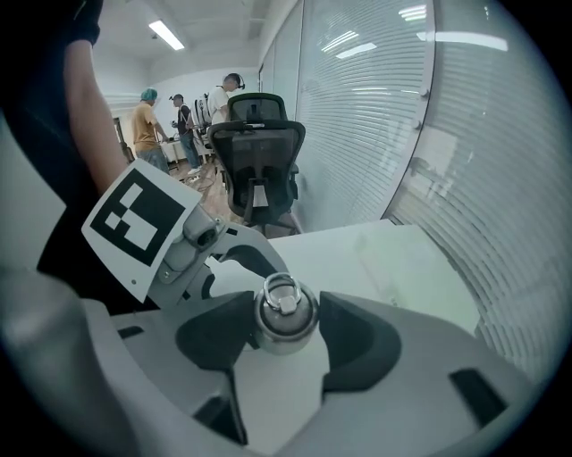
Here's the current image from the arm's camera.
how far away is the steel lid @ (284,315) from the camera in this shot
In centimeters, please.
Approximately 8.8 cm.

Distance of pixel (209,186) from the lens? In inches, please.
Approximately 84.7 in.

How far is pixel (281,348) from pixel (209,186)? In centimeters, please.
Approximately 258.1 cm.

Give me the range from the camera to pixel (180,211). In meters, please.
Approximately 0.087 m.

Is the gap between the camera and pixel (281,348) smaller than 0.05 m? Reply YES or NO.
NO.

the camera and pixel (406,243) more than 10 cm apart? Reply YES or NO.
YES.

